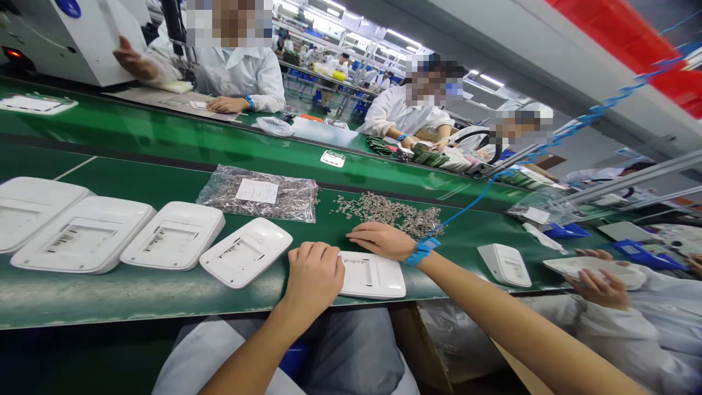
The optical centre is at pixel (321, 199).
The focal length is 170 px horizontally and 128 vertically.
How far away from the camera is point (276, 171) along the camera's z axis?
129.3cm

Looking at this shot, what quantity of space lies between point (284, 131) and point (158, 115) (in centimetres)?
52.0

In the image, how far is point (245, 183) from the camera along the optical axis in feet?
1.261

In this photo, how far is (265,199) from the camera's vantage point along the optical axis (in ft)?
1.248

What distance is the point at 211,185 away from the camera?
37.5cm

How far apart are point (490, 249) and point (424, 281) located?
0.305 meters

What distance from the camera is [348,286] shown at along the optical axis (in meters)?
0.307

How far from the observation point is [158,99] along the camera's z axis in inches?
23.91

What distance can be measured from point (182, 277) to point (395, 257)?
346 millimetres

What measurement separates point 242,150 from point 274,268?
1.147m

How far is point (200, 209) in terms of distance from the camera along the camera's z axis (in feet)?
0.957

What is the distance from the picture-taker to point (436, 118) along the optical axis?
3.536 ft

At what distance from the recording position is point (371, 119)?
99.5cm

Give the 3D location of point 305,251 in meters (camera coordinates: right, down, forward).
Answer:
(-0.027, 0.115, 0.285)

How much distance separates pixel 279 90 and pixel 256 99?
0.618 ft

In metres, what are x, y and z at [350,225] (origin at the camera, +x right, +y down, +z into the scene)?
(0.075, 0.092, 0.443)

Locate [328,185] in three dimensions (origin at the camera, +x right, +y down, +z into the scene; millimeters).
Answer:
(25, -53, 559)
